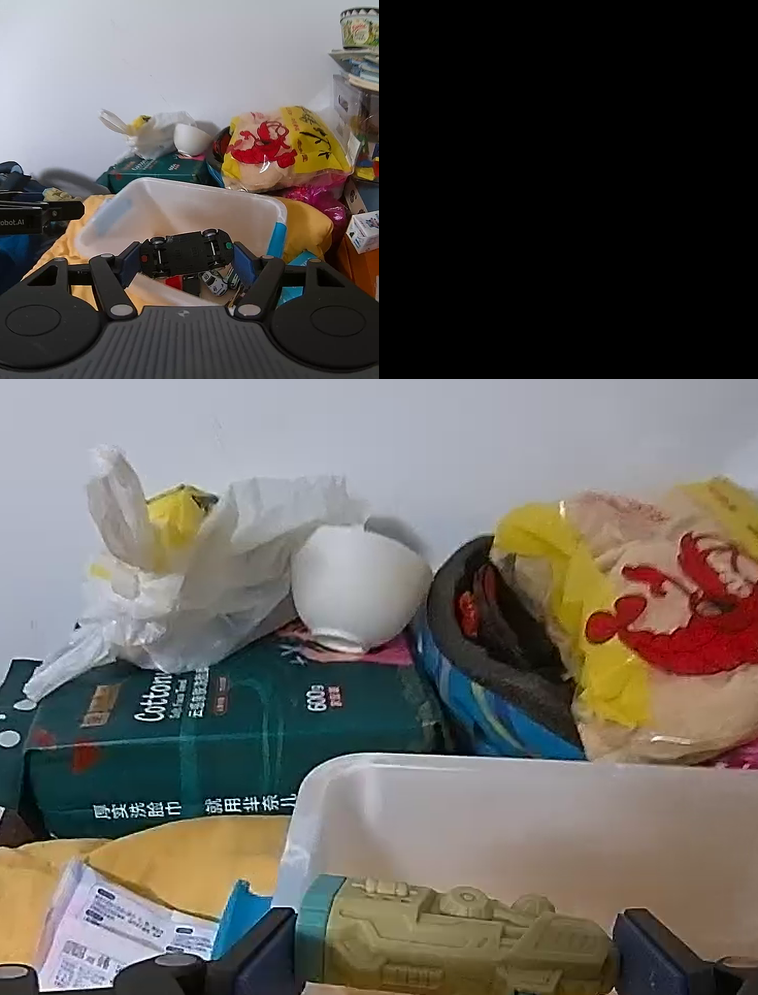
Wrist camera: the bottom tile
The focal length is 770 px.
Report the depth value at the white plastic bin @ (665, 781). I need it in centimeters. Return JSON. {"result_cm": 33.1}
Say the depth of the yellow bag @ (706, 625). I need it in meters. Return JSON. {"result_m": 0.403}
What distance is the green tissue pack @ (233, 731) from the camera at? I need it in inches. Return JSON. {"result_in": 18.2}
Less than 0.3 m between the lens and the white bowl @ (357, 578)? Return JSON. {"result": false}
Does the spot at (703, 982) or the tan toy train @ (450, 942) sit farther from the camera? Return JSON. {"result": "tan toy train @ (450, 942)"}
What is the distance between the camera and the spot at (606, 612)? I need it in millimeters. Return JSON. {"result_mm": 423}
